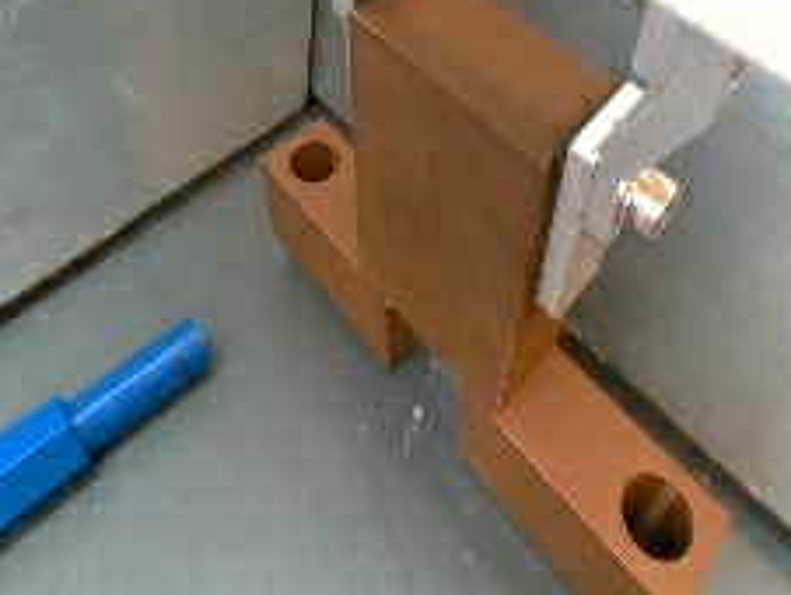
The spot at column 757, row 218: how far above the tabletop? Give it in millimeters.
50
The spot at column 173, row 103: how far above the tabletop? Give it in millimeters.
28
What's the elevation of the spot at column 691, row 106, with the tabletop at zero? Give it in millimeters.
114
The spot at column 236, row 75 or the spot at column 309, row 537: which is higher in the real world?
spot at column 236, row 75
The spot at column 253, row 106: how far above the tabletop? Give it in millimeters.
15
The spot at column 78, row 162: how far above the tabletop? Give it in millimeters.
27
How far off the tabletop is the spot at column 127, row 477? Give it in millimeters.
0
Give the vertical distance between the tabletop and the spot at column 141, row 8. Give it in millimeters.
53
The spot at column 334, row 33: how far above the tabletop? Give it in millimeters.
27
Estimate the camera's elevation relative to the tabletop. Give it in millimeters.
170
